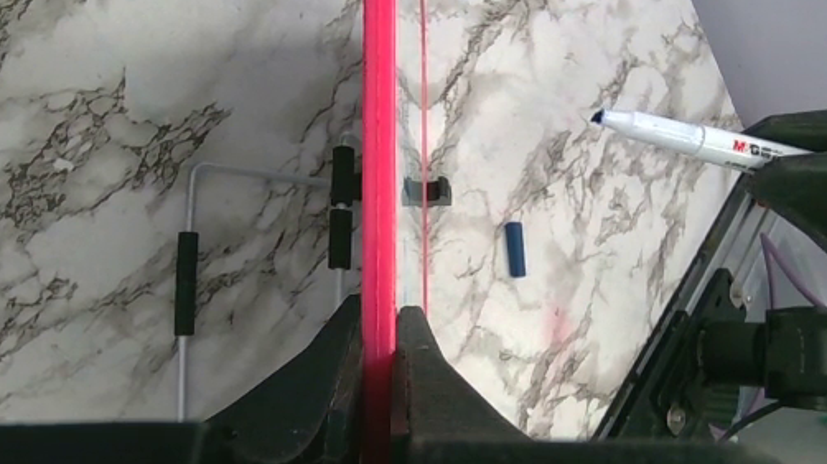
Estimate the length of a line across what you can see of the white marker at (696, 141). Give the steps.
Physical span ≈ 5.2 cm
Endpoints: (594, 116), (770, 159)
Span in pixels = √((770 − 594)² + (159 − 116)²) = 181 px
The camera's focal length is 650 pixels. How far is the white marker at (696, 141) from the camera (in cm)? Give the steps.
Distance from the camera = focal length × physical span / span in pixels = 650 × 5.2 / 181 = 18.7 cm
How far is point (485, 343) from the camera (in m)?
0.469
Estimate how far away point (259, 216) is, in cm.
36.5
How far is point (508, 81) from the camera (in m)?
0.507
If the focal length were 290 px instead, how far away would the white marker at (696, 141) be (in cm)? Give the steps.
Distance from the camera = focal length × physical span / span in pixels = 290 × 5.2 / 181 = 8.3 cm
